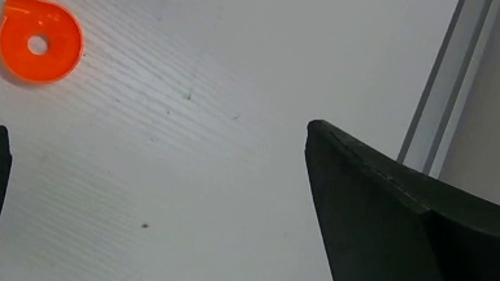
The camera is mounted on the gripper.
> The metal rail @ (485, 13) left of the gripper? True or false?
false
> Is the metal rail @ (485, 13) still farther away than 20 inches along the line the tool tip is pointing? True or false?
false
